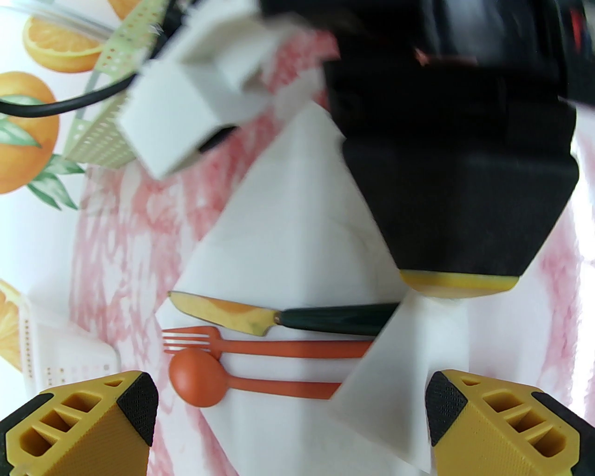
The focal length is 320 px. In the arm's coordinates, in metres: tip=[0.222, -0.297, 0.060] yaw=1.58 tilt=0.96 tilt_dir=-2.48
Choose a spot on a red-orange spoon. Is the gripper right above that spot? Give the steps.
Red-orange spoon: pixel (199, 379)
Going straight down, the gripper lands at: (349, 362)
Offset right in the image: about -0.091 m
Offset up in the image: about -0.018 m
Image right, in the arm's axes = (cos(yaw), sin(yaw)) = (cos(1.58), sin(1.58)) = (-0.009, 1.000)
Image up, in the arm's axes = (-sin(yaw), cos(yaw)) = (-1.000, -0.009)
Move = offset right * image right + offset up * image up = -0.091 * (-0.009, 1.000) + (-0.018) * (-1.000, -0.009) = (0.019, -0.091) m
Target = tip + move = (0.222, -0.297) + (0.019, -0.091) = (0.241, -0.388) m
Length of the move = sqrt(0.019^2 + (-0.091)^2) = 0.093 m
Lined up (within 0.02 m)? 0.093 >= 0.02, so no
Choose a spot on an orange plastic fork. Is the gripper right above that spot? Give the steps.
Orange plastic fork: pixel (205, 338)
Going straight down, the gripper lands at: (349, 362)
Offset right in the image: about -0.099 m
Offset up in the image: about 0.007 m
Image right, in the arm's axes = (cos(yaw), sin(yaw)) = (cos(1.58), sin(1.58)) = (-0.009, 1.000)
Image up, in the arm's axes = (-sin(yaw), cos(yaw)) = (-1.000, -0.009)
Move = offset right * image right + offset up * image up = -0.099 * (-0.009, 1.000) + 0.007 * (-1.000, -0.009) = (-0.006, -0.099) m
Target = tip + move = (0.222, -0.297) + (-0.006, -0.099) = (0.216, -0.396) m
Length of the move = sqrt((-0.006)^2 + (-0.099)^2) = 0.099 m
Lined up (within 0.02 m)? 0.099 >= 0.02, so no
